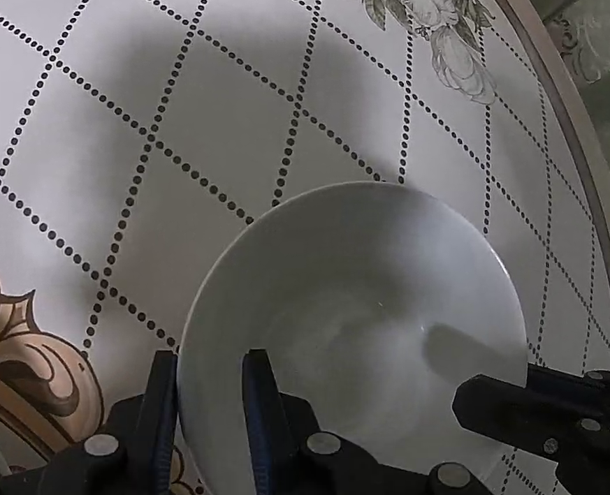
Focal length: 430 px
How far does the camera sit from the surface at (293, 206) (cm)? 12.4 cm
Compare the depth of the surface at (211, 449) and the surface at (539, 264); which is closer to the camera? the surface at (211, 449)
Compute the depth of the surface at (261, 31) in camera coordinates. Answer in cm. 19.0 cm
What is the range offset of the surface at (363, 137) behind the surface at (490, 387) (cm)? 7.5 cm
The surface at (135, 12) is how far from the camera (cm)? 17.1 cm
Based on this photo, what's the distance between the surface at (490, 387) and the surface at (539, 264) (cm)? 13.4 cm
